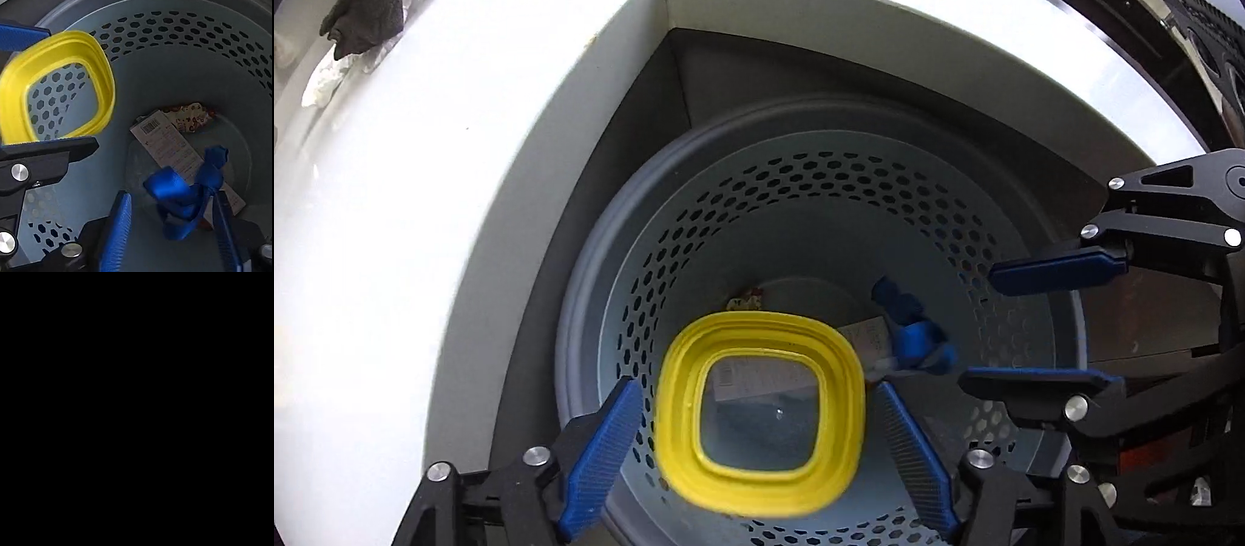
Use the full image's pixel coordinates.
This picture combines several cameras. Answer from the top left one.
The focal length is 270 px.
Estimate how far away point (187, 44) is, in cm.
24.3
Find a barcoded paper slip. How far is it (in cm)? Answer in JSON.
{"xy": [169, 141], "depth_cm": 37.7}
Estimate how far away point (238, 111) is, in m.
0.329
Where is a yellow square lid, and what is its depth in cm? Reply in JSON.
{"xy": [55, 98], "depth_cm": 24.1}
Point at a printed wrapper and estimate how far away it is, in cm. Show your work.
Location: (192, 113)
Edge pixels: (171, 122), (214, 113)
Apparent span = √((214 - 171)² + (122 - 113)²) = 44 px
Physical span ≈ 6.4 cm
Depth = focal length · physical span / apparent span = 270 · 6.4 / 44 = 39.3 cm
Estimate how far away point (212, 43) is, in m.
0.225
